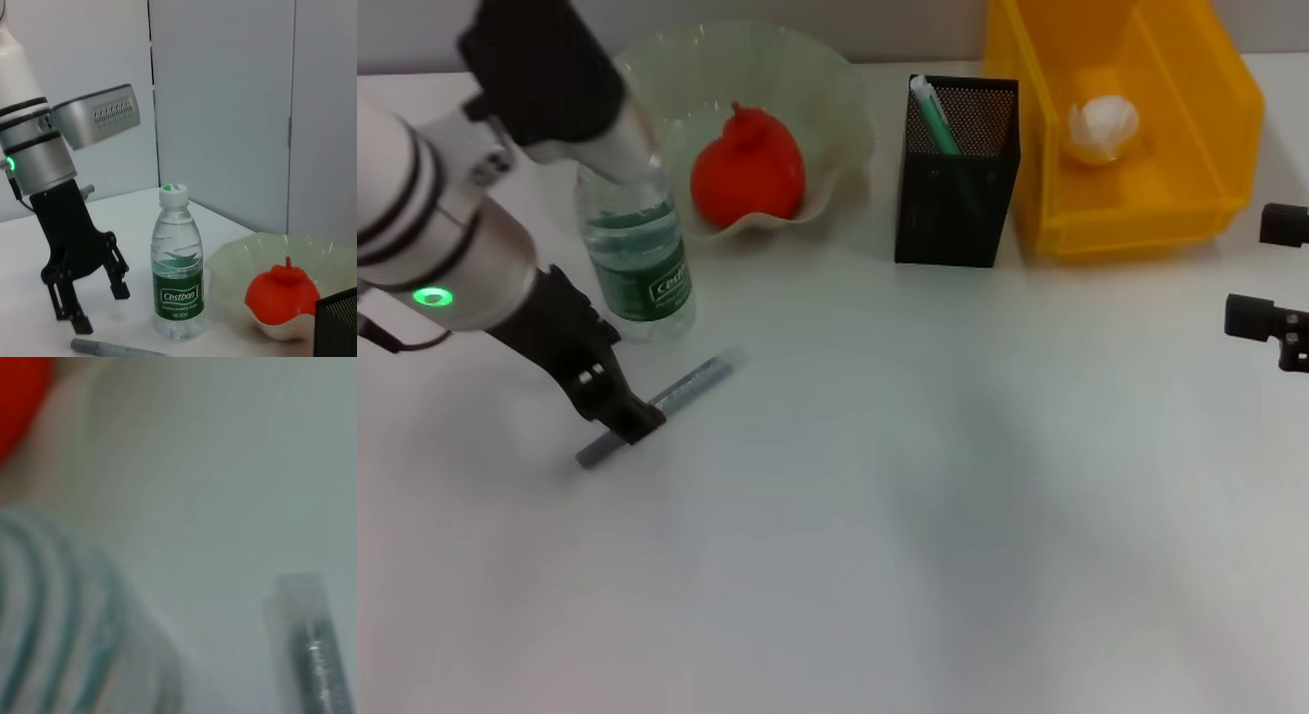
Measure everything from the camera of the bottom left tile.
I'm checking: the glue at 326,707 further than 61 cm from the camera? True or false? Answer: false
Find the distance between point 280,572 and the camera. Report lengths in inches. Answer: 10.6 in
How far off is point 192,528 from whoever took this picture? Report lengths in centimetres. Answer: 27.7 cm
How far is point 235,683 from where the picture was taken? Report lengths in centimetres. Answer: 26.0 cm
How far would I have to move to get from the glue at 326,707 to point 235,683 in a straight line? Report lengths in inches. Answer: 1.1 in
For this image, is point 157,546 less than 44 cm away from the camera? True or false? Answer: true
